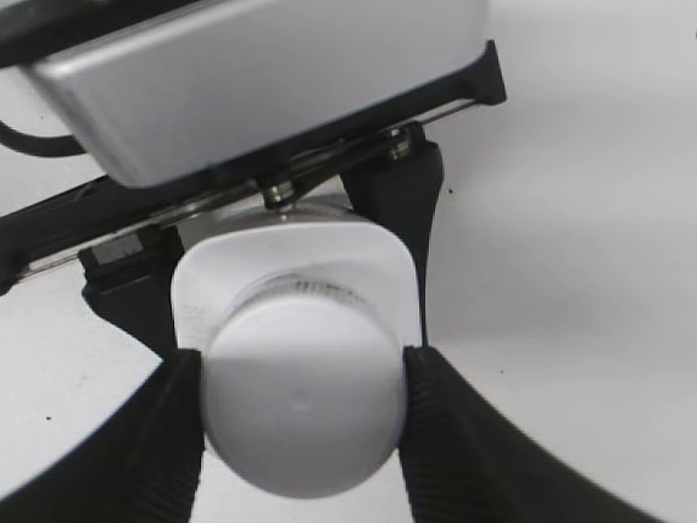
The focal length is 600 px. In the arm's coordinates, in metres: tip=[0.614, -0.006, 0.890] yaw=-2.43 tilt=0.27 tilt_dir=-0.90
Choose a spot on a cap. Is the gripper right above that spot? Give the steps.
Cap: at (297, 406)
Where the gripper would land: (304, 392)
Gap right in the picture ~ -0.002 m
Gap up in the picture ~ 0.001 m
Picture right, in the arm's axes = (cos(yaw), sin(yaw)) = (cos(-2.43), sin(-2.43)) = (-0.757, -0.653)
Picture up, in the arm's axes = (-sin(yaw), cos(yaw)) = (0.653, -0.757)
Move = gap right * picture right + gap up * picture up = -0.002 * (-0.757, -0.653) + 0.001 * (0.653, -0.757) = (0.002, 0.001) m
New position = tip + move = (0.614, -0.006) + (0.002, 0.001) = (0.616, -0.005) m
Length of the move = sqrt(0.002**2 + 0.001**2) = 0.002 m
Lined up (within 0.02 m)? 0.002 < 0.02, so yes
